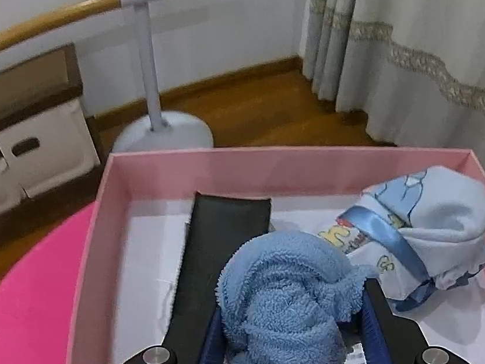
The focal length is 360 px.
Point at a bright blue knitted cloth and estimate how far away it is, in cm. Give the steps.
Position in the image: (285, 289)
Endpoints: (217, 286), (339, 330)
Apparent span = √((339 - 217)² + (330 - 286)²) = 130 px
Physical span ≈ 3.8 cm
Depth = focal length × physical span / apparent span = 360 × 3.8 / 130 = 10.5 cm
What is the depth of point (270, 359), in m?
0.093
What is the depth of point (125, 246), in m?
0.299
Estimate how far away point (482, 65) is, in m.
0.934
